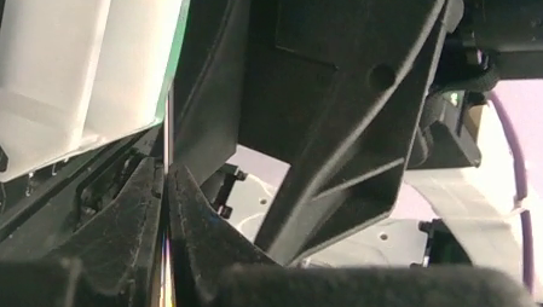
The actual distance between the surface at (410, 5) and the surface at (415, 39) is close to 11 mm.
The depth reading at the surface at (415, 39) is 172 mm.
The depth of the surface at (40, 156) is 326 mm.
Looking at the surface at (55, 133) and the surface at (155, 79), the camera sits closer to the surface at (55, 133).
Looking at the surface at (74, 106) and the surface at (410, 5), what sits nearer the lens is the surface at (410, 5).
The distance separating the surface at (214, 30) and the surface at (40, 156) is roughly 193 mm.
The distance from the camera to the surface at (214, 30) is 191 mm.
